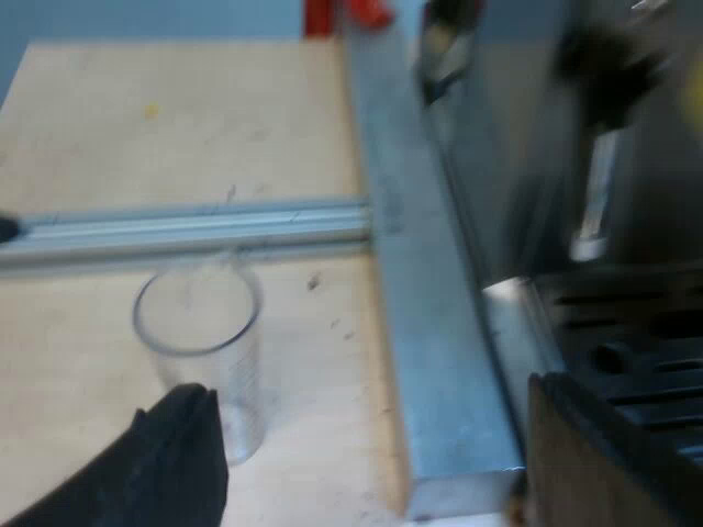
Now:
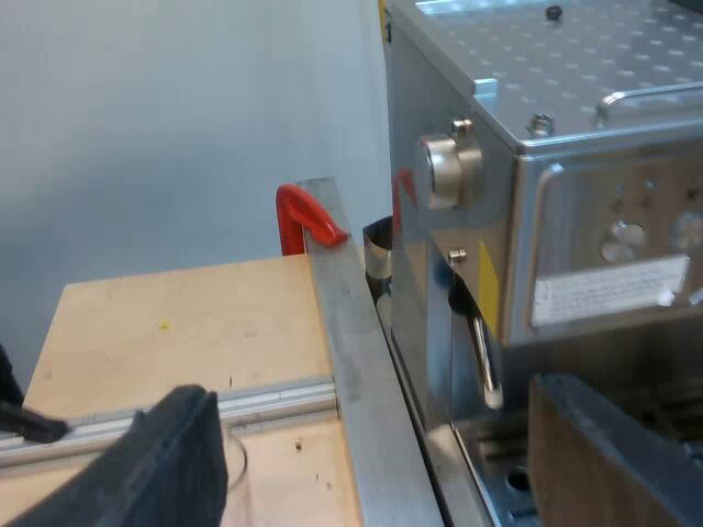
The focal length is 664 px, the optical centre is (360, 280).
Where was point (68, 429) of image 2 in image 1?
[22, 230]
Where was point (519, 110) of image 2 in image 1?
out of view
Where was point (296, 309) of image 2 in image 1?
[318, 109]
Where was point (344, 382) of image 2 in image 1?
[382, 209]
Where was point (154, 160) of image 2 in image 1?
out of view
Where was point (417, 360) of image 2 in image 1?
[490, 191]
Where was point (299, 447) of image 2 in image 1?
[314, 284]
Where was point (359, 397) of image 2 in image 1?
[400, 230]
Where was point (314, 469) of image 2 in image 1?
[332, 312]
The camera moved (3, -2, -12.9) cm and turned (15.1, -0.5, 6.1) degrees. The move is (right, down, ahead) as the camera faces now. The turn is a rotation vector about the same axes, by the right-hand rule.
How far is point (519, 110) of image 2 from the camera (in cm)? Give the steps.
Match in image 1: out of view, so can't triangulate
Depth: about 27.2 cm
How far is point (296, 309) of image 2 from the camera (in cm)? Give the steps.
Match in image 1: (318, 109)
Lens distortion: small
Without the rotation = (318, 109) rotated by (-15.1, 0.5, -6.1) degrees = (317, 292)
Shift in x = 317 - 296 = 21 px
Pixels from centre = 317 - 360 = -43 px
Depth = (focal length * move right - pixels from centre * move ahead) / shift = (664 * 3 - (-43) * (-12.9)) / 21 = (1992 - 554.7) / 21 = 1437.3 / 21 = 68.4 cm
